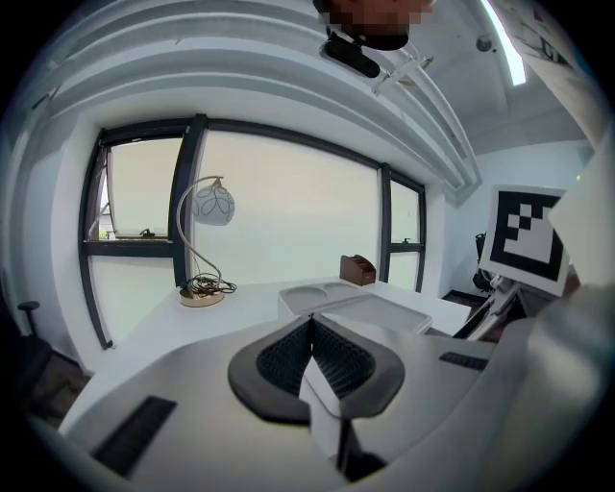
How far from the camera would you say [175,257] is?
65.3 centimetres

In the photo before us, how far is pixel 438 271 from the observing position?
1.517 meters

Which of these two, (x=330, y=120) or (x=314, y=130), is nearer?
(x=330, y=120)

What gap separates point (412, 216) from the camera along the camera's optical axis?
64.19 inches

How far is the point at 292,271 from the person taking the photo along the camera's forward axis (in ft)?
3.390

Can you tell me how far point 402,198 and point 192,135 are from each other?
2030 millimetres

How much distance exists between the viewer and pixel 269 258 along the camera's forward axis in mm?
965

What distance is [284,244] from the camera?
1002mm

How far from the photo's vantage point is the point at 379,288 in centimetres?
57.3

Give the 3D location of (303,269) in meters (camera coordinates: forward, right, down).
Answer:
(1.065, -0.041, 0.184)

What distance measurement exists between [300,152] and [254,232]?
710 millimetres

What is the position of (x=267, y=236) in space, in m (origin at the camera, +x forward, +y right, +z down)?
(0.951, -0.276, -0.053)

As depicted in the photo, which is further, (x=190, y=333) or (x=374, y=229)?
(x=374, y=229)

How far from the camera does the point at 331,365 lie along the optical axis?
7.4 cm

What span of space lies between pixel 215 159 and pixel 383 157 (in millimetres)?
1427

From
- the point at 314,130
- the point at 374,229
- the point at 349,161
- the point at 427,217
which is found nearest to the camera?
the point at 314,130

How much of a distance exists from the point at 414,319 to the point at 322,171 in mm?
1160

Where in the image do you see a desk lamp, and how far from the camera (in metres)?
(214, 206), 0.352 metres
